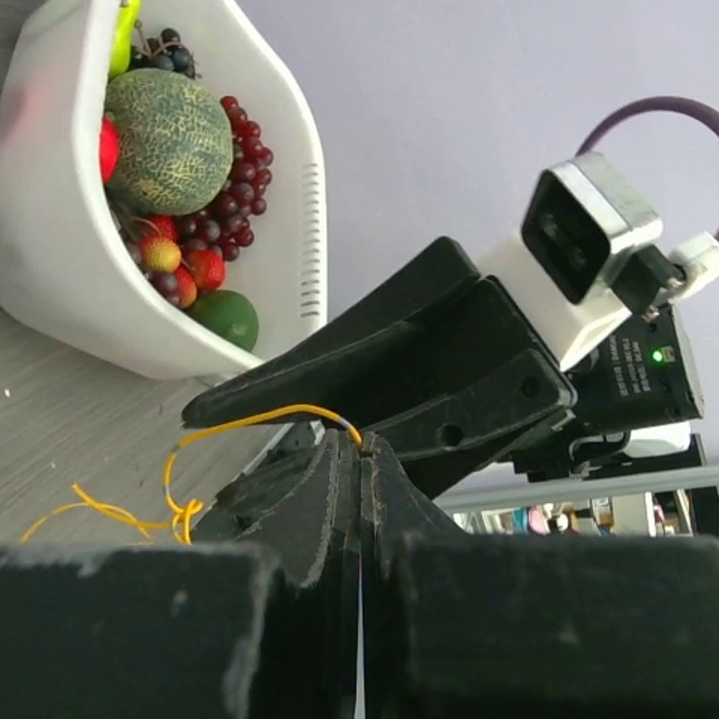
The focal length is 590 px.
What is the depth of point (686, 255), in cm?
20.6
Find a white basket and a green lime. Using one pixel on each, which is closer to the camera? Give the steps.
White basket: at (54, 262), depth ≈ 35.9 cm
Green lime: at (226, 313), depth ≈ 51.3 cm
Comparison: 35.9 < 51.3
Closer: white basket
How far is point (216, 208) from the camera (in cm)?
56.4
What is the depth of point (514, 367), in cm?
21.0
